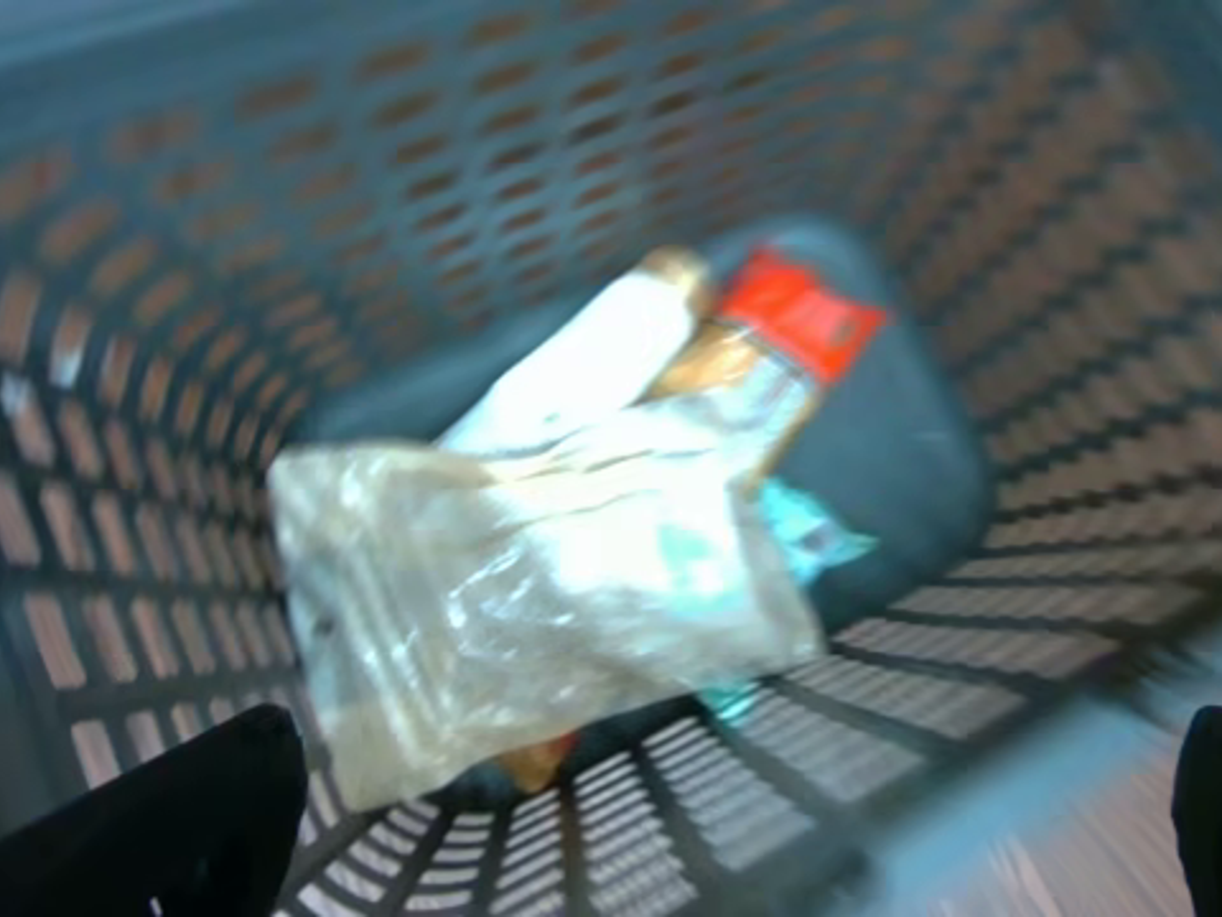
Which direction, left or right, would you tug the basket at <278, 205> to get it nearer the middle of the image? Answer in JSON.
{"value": "right"}
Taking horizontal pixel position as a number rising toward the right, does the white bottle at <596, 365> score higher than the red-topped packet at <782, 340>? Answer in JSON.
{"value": "no"}
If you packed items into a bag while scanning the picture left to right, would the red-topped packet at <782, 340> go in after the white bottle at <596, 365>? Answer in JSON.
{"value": "yes"}
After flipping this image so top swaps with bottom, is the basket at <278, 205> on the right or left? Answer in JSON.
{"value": "left"}
